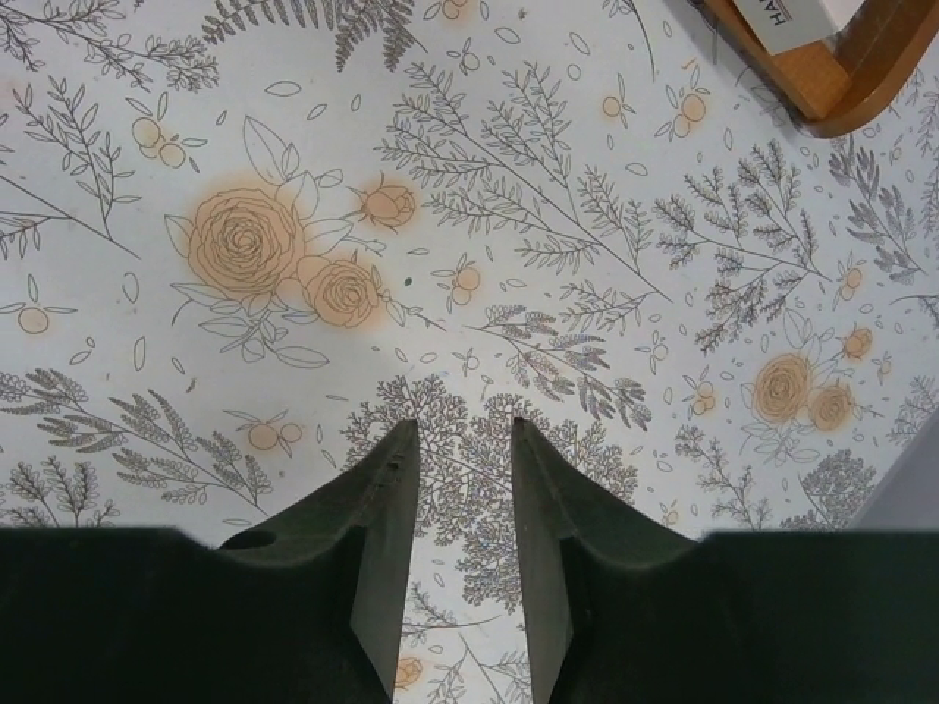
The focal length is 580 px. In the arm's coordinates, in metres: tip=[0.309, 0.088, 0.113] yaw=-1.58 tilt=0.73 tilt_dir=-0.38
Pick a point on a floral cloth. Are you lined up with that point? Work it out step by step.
Floral cloth: pixel (301, 226)
Spot straight below the gripper: (394, 359)
Error right in the image: about -0.036 m
Error up in the image: about 0.055 m
Image right, in the arm's axes = (cos(yaw), sin(yaw)) = (cos(-1.58), sin(-1.58)) = (-0.009, -1.000)
Image up, in the arm's axes = (-sin(yaw), cos(yaw)) = (1.000, -0.009)
Move = error right * image right + error up * image up = -0.036 * (-0.009, -1.000) + 0.055 * (1.000, -0.009) = (0.055, 0.036) m
Goal = tip + move = (0.309, 0.088) + (0.055, 0.036) = (0.364, 0.124) m
Distance to move = sqrt(0.055^2 + 0.036^2) = 0.066 m
Lined up (within 0.02 m)? 0.066 >= 0.02, so no
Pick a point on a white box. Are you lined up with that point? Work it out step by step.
White box: pixel (784, 25)
Spot straight below the gripper: (394, 359)
Error right in the image: about 0.143 m
Error up in the image: about 0.129 m
Image right, in the arm's axes = (cos(yaw), sin(yaw)) = (cos(-1.58), sin(-1.58)) = (-0.009, -1.000)
Image up, in the arm's axes = (-sin(yaw), cos(yaw)) = (1.000, -0.009)
Move = error right * image right + error up * image up = 0.143 * (-0.009, -1.000) + 0.129 * (1.000, -0.009) = (0.128, -0.144) m
Goal = tip + move = (0.309, 0.088) + (0.128, -0.144) = (0.437, -0.056) m
Distance to move = sqrt(0.128^2 + (-0.144)^2) = 0.193 m
Lined up (within 0.02 m)? 0.193 >= 0.02, so no
